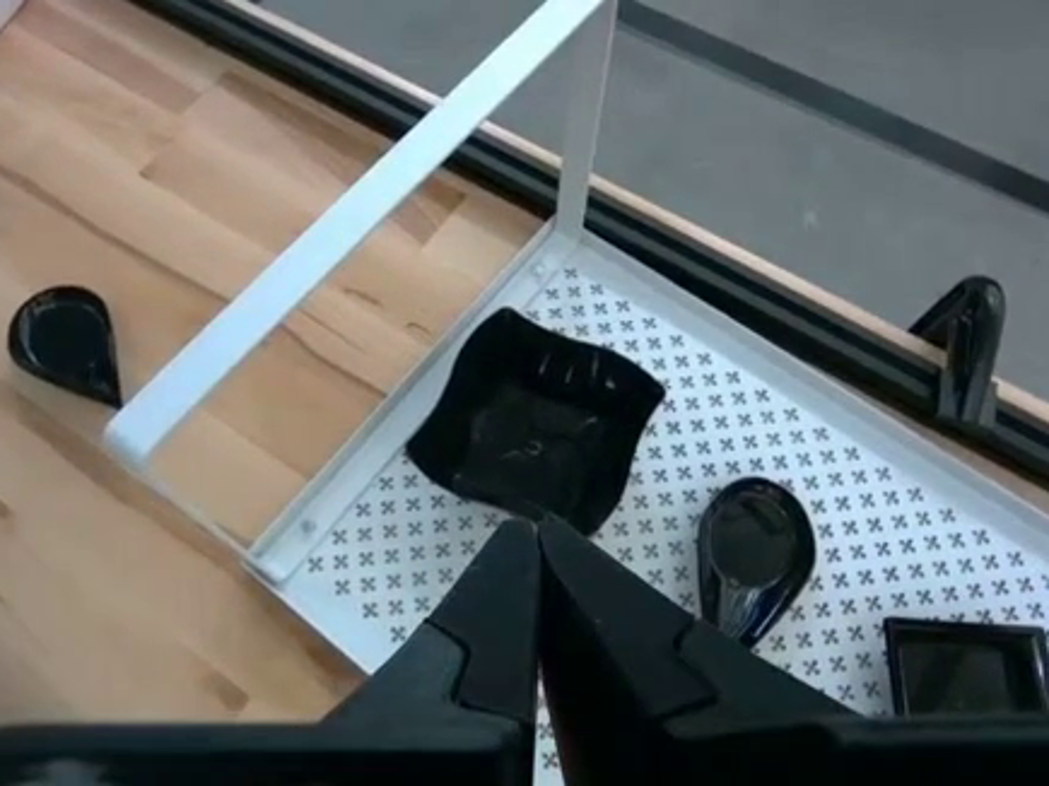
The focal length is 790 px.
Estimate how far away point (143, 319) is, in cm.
40.0
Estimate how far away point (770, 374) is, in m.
0.379
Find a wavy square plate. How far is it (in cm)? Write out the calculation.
Position in the image: (529, 430)
Opposite edges: (447, 386), (631, 465)
Size in the image = sqrt((631 - 447)^2 + (465 - 386)^2) = 200 px
Physical size: about 8.8 cm
Depth = focal length * physical size / size in the image = 790 * 8.8 / 200 = 34.8 cm
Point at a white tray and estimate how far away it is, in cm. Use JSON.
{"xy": [842, 493], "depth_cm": 35.5}
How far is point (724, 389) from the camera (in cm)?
37.7
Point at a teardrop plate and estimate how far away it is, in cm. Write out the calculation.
Position in the image: (758, 543)
Opposite edges: (701, 523), (800, 592)
Size in the image = sqrt((800 - 701)^2 + (592 - 523)^2) = 121 px
Physical size: about 4.8 cm
Depth = focal length * physical size / size in the image = 790 * 4.8 / 121 = 31.3 cm
